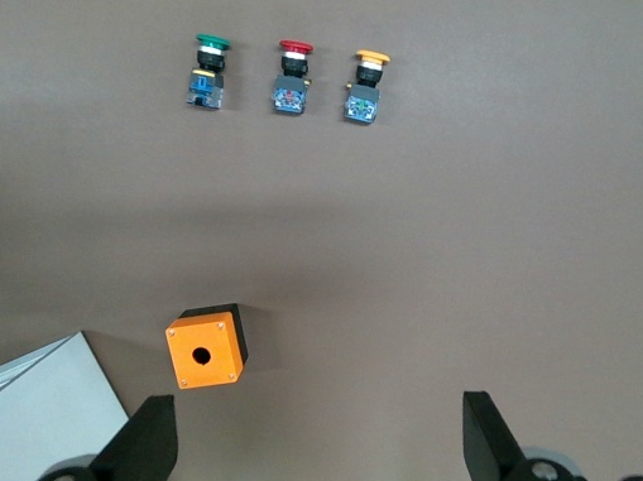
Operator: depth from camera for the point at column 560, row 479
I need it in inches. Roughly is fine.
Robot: Around 4 inches
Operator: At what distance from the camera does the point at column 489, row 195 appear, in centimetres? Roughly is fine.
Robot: Around 59 centimetres
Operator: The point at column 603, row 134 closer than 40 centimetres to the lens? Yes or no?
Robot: No
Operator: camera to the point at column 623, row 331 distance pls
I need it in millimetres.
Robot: Around 611 millimetres
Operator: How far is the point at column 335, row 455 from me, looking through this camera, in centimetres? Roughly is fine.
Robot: Around 68 centimetres
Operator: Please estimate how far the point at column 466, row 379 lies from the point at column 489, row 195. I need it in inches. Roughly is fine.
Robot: Around 10 inches
